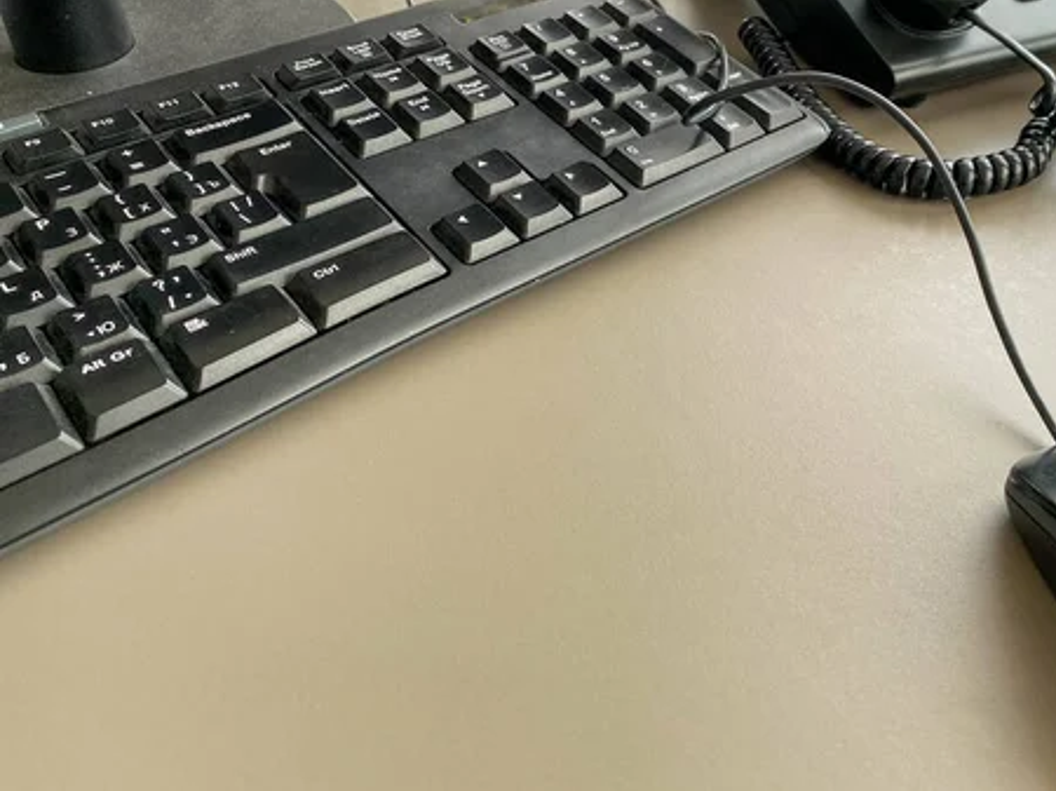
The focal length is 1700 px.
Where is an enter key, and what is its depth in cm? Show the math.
Position in the image: (296, 174)
Edge pixels: (231, 158), (362, 195)
Span in the image = √((362 − 231)² + (195 − 158)²) = 136 px
Actual span ≈ 3.4 cm
Depth = focal length × actual span / span in the image = 1700 × 3.4 / 136 = 42.5 cm
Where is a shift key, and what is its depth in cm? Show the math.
Position in the image: (296, 247)
Edge pixels: (212, 280), (386, 214)
Span in the image = √((386 − 212)² + (280 − 214)²) = 186 px
Actual span ≈ 4.4 cm
Depth = focal length × actual span / span in the image = 1700 × 4.4 / 186 = 40.2 cm
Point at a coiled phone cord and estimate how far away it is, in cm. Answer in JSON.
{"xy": [1040, 134], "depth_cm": 51.5}
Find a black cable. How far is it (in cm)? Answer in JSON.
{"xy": [939, 174], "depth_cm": 47.6}
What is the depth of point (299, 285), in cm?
40.0
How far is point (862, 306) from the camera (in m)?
0.443
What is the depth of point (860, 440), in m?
0.401
